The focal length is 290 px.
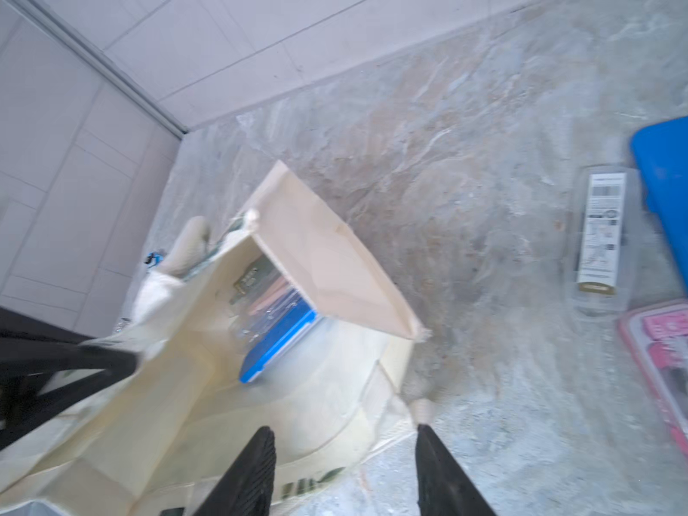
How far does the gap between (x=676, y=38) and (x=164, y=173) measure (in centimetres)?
95.4

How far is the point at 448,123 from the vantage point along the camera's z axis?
410 millimetres

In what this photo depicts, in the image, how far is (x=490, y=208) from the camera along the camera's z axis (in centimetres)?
33.8

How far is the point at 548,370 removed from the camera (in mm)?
259

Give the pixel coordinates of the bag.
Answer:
[332, 272]

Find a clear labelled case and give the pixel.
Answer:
(600,236)

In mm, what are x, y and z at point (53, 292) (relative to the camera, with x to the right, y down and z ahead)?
(-603, 67, 589)

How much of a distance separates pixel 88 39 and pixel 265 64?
359 mm

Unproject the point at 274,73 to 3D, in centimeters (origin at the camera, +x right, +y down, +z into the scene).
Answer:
(-13.3, -32.9, 56.8)

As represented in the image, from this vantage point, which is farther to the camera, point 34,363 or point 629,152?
point 629,152

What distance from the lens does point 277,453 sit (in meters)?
0.25

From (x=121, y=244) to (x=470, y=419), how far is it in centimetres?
80.4

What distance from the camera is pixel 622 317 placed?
249 millimetres

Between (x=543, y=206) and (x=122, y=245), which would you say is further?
(x=122, y=245)

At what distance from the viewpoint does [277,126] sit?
0.60 metres

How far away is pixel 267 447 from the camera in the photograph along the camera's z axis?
82 millimetres

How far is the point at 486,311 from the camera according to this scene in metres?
0.30

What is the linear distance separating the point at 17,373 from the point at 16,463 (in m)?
0.07

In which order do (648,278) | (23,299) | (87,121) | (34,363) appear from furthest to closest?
(87,121), (23,299), (648,278), (34,363)
